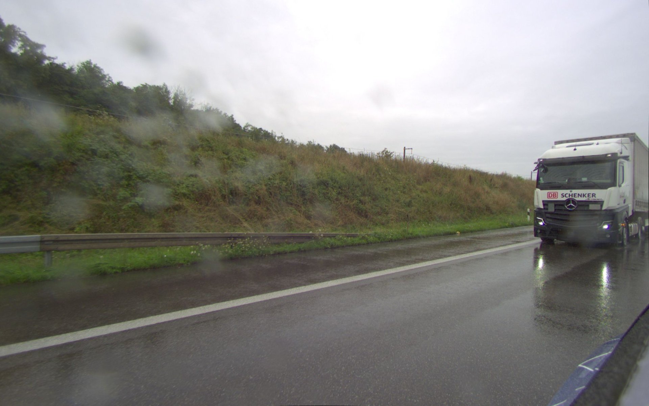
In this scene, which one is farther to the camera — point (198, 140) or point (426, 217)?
point (426, 217)

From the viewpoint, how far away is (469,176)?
32840mm

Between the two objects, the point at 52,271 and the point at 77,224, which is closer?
the point at 52,271

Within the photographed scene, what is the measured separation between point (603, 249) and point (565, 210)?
1651 millimetres

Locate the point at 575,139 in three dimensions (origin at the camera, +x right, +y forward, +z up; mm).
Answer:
(10623, 13944, 2378)

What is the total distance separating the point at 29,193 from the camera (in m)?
9.68

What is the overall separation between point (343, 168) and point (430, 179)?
1150 cm

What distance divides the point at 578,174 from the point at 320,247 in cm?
1078

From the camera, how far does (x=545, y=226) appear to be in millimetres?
12132

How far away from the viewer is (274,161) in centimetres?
1758

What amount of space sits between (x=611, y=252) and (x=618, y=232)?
25.6 inches

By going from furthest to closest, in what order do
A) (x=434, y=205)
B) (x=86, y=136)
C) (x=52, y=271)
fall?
(x=434, y=205), (x=86, y=136), (x=52, y=271)

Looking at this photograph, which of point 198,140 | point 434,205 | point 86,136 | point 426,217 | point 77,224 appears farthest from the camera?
point 434,205

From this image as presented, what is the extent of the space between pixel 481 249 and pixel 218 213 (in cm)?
929

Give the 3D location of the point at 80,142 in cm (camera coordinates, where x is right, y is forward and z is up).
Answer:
(-757, 1059, 170)

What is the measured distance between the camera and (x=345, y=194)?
1838cm

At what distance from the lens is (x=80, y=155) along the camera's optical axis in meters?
11.5

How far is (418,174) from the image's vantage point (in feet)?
86.6

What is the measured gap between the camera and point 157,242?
794cm

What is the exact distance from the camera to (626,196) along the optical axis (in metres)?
11.3

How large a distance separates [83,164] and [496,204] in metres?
29.3

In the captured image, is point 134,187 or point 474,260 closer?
point 474,260

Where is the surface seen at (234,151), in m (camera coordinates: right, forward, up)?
(-4.37, 17.08, 2.36)
